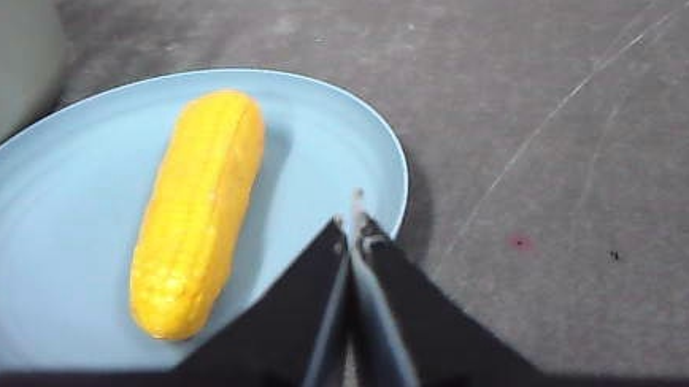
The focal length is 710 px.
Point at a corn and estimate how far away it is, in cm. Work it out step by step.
Location: (192, 218)
Opposite edges: (149, 200), (239, 226)
Span in pixels = √((239 − 149)² + (226 − 200)²) = 94 px
True span ≈ 3.7 cm
Depth = focal length × true span ÷ span in pixels = 710 × 3.7 ÷ 94 = 27.9 cm
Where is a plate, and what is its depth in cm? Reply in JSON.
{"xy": [24, 257], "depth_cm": 30.4}
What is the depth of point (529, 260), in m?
0.288
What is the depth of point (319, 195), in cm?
32.4
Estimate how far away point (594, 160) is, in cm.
33.7
